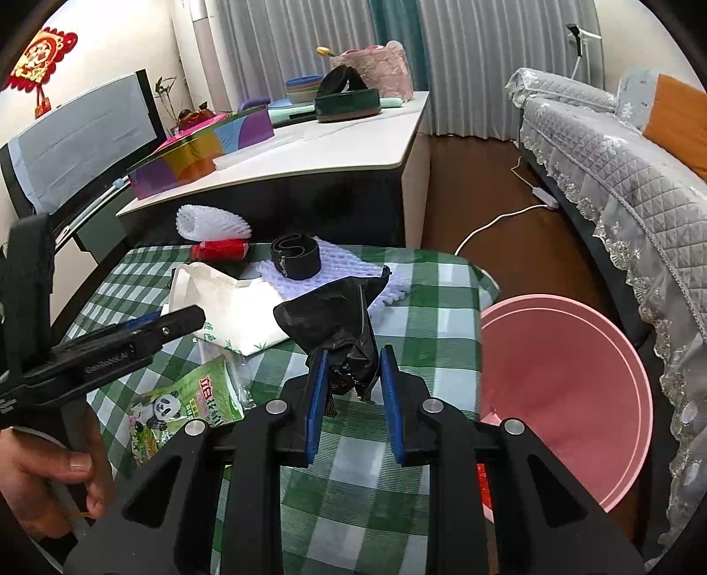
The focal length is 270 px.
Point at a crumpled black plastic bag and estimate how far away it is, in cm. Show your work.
Position in the image: (332, 319)
Edges: (327, 283), (373, 387)
Span in the image = √((373 - 327)² + (387 - 283)²) = 114 px
Real span ≈ 5.5 cm
Depth = focal length · real span / span in the image = 270 · 5.5 / 114 = 13.0 cm
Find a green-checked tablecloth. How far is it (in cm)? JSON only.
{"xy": [354, 487], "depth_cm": 13.9}
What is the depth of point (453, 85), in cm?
143.2
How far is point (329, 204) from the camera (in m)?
0.279
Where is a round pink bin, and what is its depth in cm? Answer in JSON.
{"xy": [575, 398], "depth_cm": 25.7}
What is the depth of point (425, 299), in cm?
24.0
